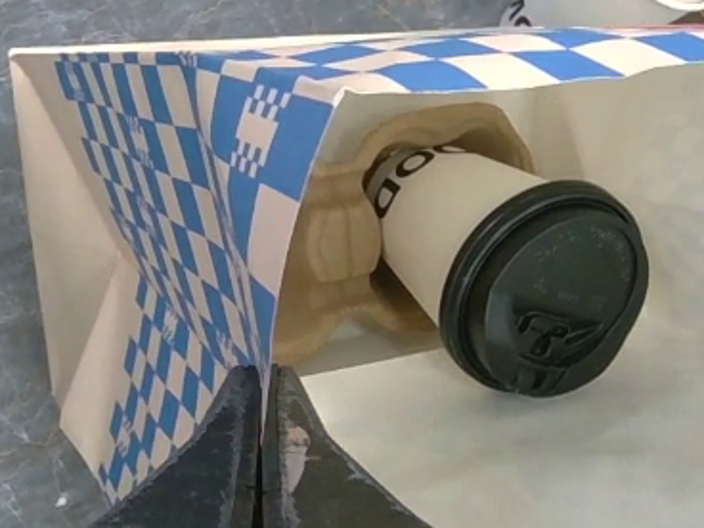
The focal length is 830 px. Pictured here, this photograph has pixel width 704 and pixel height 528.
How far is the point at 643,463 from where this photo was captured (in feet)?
0.982

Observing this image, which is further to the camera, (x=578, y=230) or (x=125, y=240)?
(x=578, y=230)

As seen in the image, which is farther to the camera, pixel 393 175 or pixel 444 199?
pixel 393 175

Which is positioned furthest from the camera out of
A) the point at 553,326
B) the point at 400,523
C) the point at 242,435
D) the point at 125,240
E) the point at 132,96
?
the point at 553,326

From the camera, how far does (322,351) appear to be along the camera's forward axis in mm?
373

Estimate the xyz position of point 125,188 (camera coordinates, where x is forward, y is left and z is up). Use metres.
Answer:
(0.195, 0.055, 0.018)

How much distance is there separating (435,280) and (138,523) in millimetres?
243

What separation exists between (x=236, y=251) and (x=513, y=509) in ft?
0.610

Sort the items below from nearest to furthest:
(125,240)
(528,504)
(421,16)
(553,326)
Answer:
(125,240), (528,504), (553,326), (421,16)

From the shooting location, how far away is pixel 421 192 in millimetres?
338

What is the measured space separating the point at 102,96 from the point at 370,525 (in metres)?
0.136

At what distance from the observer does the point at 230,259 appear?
0.476ft

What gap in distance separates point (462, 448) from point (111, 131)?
18.9 cm

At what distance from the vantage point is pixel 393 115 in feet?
1.170

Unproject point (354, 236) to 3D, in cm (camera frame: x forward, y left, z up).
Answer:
(36.1, 0.0, 1.2)

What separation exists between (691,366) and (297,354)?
0.159 metres

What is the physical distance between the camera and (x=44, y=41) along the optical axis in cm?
40.7

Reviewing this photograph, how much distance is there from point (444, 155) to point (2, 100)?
0.214 m

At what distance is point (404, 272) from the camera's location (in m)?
0.339

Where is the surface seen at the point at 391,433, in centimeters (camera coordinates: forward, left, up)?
(32.7, -1.5, -6.7)

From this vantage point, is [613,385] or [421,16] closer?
[613,385]

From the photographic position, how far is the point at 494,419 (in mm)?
329

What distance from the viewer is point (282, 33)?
1.543 ft
